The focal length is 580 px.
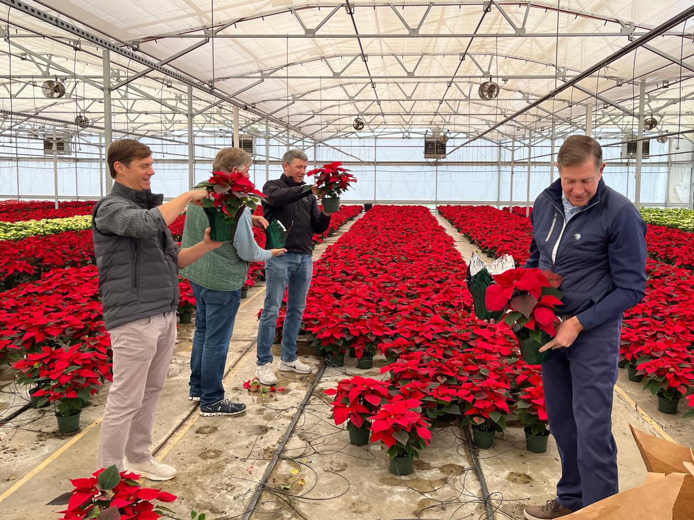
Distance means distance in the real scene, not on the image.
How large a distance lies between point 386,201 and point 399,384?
97.8 ft

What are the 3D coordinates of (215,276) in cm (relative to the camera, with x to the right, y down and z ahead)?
(-75, 9, 335)

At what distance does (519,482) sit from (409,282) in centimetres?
387

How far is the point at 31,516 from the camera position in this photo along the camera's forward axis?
8.41 feet

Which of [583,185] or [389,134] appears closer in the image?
[583,185]

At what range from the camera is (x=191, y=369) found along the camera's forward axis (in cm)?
386

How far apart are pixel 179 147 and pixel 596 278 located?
3372cm

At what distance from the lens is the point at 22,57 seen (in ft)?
40.4

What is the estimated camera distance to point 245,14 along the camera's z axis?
371 inches

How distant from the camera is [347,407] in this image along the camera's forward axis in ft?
10.5

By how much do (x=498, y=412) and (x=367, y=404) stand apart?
2.39ft

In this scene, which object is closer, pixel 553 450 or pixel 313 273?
pixel 553 450

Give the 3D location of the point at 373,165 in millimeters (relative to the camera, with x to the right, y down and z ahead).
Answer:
(1505, -5337, 33036)

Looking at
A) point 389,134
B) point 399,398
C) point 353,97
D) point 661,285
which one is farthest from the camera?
point 389,134

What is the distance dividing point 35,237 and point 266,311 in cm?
840

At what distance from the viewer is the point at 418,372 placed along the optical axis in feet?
11.8

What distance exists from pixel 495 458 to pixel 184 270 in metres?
2.05

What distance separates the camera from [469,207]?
2274 centimetres

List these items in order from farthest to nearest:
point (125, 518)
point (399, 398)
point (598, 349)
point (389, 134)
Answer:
1. point (389, 134)
2. point (399, 398)
3. point (598, 349)
4. point (125, 518)

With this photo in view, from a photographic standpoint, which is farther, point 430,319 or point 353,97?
point 353,97

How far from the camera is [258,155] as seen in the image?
99.8 ft

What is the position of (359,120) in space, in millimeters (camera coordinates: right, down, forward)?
(352, -3880, 16246)

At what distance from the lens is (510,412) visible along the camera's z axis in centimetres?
323
